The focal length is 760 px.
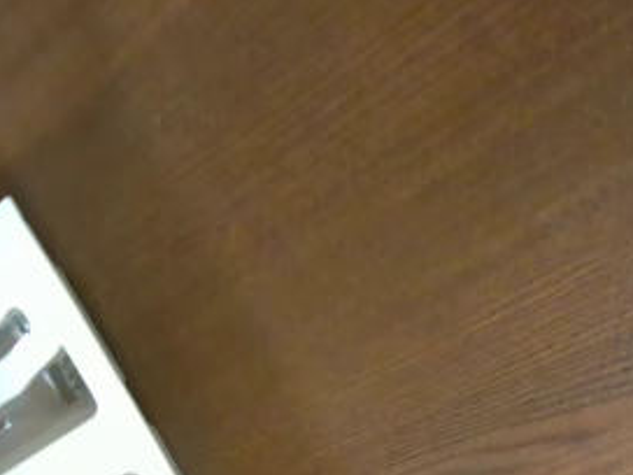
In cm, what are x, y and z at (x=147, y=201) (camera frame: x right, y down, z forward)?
(-8.9, -1.9, 39.4)

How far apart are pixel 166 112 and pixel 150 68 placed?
0.080 ft

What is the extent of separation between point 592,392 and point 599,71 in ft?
0.449

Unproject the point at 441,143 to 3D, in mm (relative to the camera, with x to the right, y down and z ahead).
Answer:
(55, -42, 354)

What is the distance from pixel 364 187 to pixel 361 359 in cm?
8.3

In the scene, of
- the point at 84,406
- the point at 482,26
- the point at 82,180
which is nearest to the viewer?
the point at 482,26

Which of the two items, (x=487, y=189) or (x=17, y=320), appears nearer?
(x=487, y=189)

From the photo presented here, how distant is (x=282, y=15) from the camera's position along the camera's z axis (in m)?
0.370

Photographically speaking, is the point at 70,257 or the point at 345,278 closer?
the point at 345,278

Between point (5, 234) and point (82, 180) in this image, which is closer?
point (5, 234)

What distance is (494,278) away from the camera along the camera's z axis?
35.0cm

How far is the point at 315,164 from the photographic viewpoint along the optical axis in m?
0.370

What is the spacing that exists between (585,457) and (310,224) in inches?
6.42

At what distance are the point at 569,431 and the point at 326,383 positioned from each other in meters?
0.112

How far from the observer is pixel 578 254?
0.340m

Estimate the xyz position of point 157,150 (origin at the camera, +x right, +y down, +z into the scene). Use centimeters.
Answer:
(-8.3, -4.5, 39.2)

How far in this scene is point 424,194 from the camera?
357 mm

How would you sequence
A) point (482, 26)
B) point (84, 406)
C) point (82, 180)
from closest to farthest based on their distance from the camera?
1. point (482, 26)
2. point (84, 406)
3. point (82, 180)

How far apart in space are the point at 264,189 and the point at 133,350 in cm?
11.4

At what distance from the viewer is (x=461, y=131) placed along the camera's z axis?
35.1 centimetres

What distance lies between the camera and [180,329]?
0.393m

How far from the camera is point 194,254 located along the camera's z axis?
38.9 cm

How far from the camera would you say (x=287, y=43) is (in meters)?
0.371
